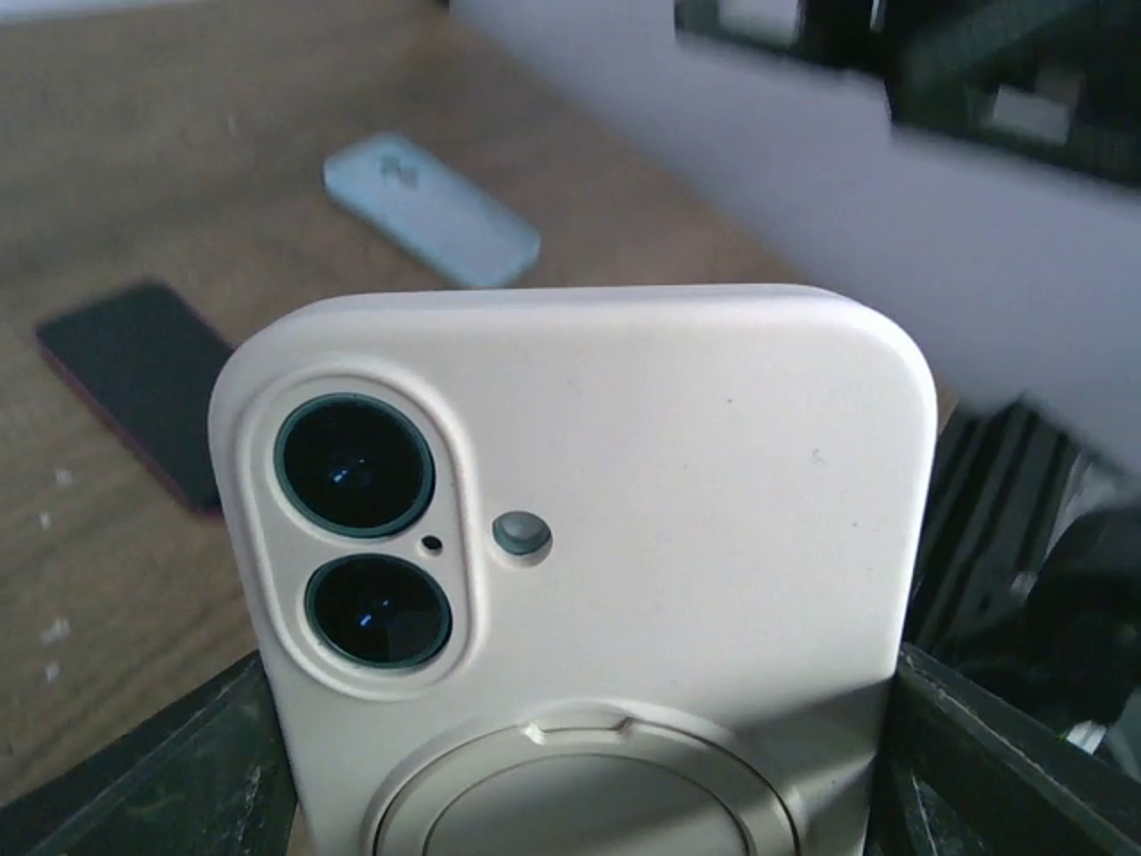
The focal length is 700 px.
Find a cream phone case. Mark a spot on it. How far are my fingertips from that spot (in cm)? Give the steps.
Where the fingertips would meet: pixel (582, 688), depth ≈ 9.5 cm
Cream phone case: pixel (589, 571), depth ≈ 7.5 cm
Forward = object depth - fingertip depth = 7.5 - 9.5 = -2.0 cm
Right of the fingertips ≈ 0.1 cm
Down from the fingertips ≈ -2.0 cm
Total distance = √(forward² + right² + down²) = √((-2.0)² + 0.1² + (-2.0)²) = 2.8 cm
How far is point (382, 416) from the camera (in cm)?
6.9
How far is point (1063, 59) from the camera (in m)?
0.15
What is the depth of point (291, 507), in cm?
7.3
